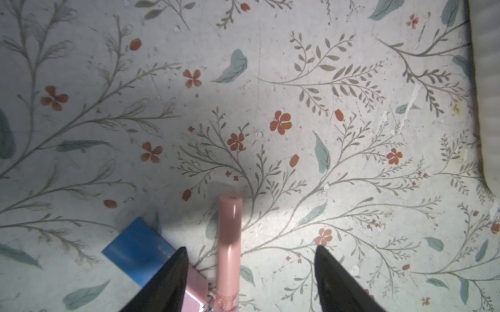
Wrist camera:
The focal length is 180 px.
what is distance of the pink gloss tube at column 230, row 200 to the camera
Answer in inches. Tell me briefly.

Its depth is about 4.8 inches.

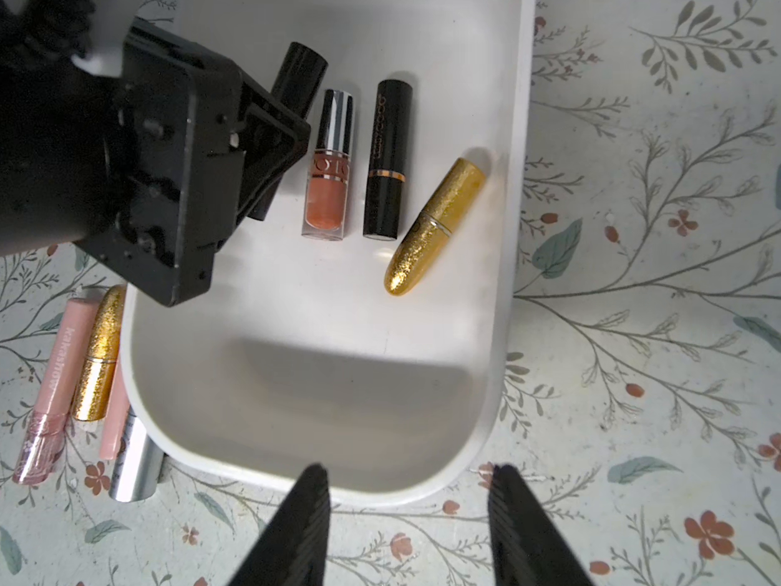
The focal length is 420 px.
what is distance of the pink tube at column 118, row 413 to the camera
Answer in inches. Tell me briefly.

Its depth is about 9.5 inches.

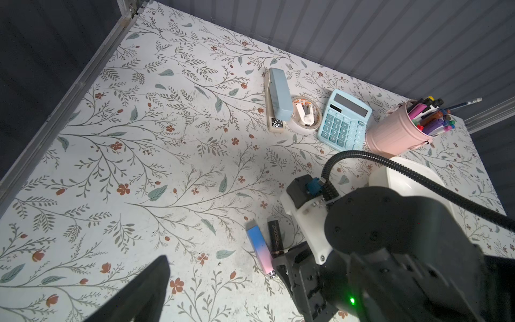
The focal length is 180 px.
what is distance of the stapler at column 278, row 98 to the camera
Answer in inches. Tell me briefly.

Its depth is about 14.6 inches.

